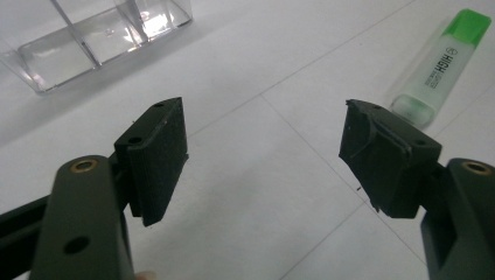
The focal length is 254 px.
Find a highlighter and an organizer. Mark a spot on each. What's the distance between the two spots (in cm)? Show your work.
Highlighter: pixel (444, 64), depth ≈ 17.1 cm
Organizer: pixel (93, 40), depth ≈ 19.4 cm
Gap in the image plane ≈ 25.4 cm
Depth gap = 19.4 - 17.1 = 2.3 cm
Distance = √(gap in the image plane² + depth gap²) = √(25.4² + 2.3²) = 25.5 cm
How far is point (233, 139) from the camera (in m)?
0.16
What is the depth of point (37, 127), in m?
0.16
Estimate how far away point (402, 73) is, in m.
0.19
